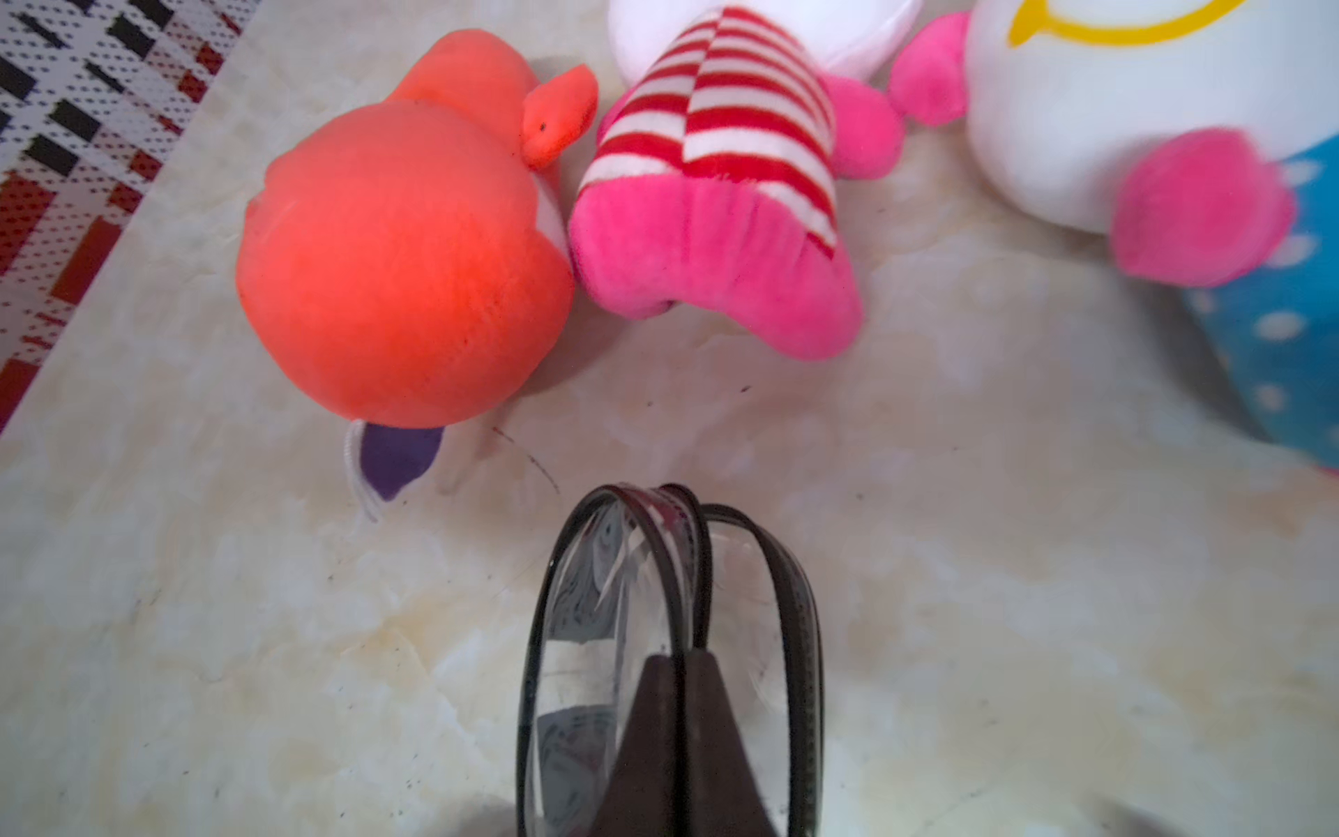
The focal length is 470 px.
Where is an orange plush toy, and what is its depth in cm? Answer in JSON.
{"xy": [406, 271], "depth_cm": 13.7}
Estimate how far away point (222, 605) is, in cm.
22.4
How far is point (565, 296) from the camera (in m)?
0.169
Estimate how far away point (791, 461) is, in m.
0.181
